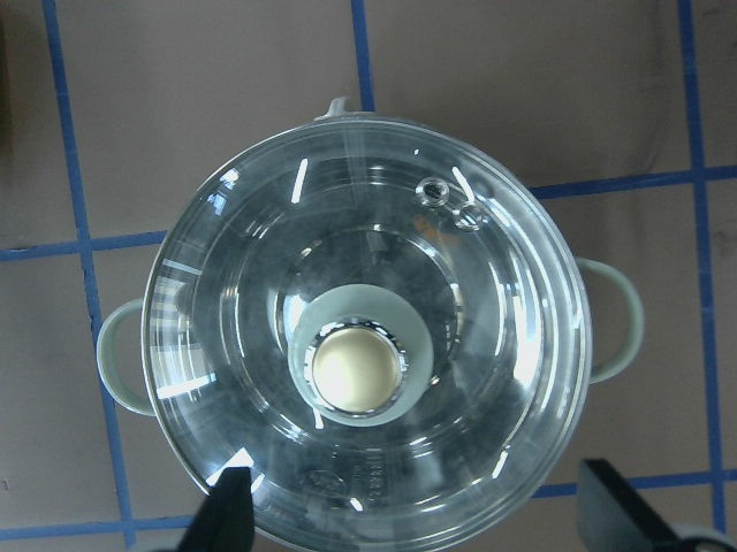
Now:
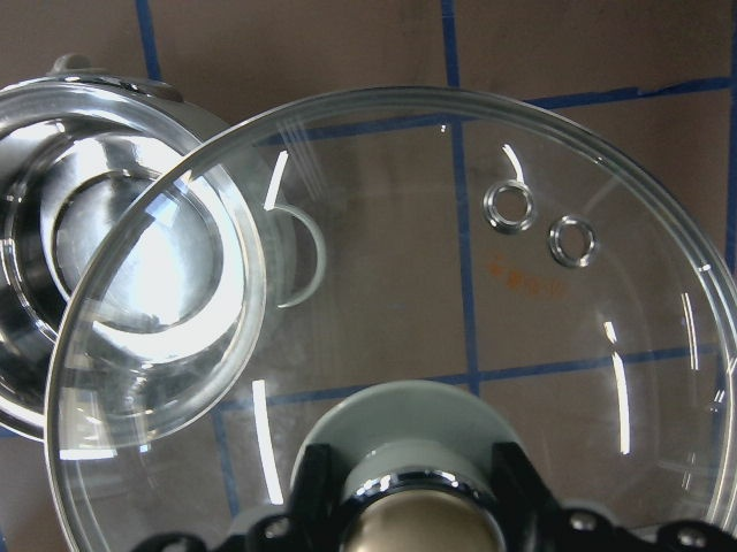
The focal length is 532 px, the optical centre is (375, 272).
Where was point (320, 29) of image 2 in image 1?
[552, 85]
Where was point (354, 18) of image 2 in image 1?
[588, 74]
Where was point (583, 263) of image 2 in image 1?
out of view
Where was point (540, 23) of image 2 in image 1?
out of view
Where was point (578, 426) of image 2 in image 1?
out of view
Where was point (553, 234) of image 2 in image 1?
out of view
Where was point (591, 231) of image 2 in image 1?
out of view
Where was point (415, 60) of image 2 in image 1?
[653, 117]
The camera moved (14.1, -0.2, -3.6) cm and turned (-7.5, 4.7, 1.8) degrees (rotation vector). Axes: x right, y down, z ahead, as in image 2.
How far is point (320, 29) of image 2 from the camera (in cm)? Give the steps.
Same point in image 1: (552, 85)
Lens distortion: small
Corrected for the turn = (552, 85) rotated by (7.5, -4.7, -1.8) degrees = (506, 3)
Disparity in x = 506 − 320 = 186 px
Pixels from centre = 506 − 375 = 131 px
Depth = (focal length × move right − pixels from centre × move ahead) ÷ disparity = (532 × 14.1 − 131 × (-3.6)) ÷ 186 = (7501.2 − (-471.6)) ÷ 186 = 7972.8 ÷ 186 = 42.9 cm
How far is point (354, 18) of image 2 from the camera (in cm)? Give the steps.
Same point in image 1: (588, 74)
Lens distortion: small
Corrected for the turn = (588, 74) rotated by (7.5, -4.7, -1.8) degrees = (542, -9)
Disparity in x = 542 − 354 = 188 px
Pixels from centre = 542 − 375 = 167 px
Depth = (focal length × move right − pixels from centre × move ahead) ÷ disparity = (532 × 14.1 − 167 × (-3.6)) ÷ 188 = (7501.2 − (-601.2)) ÷ 188 = 8102.4 ÷ 188 = 43.1 cm
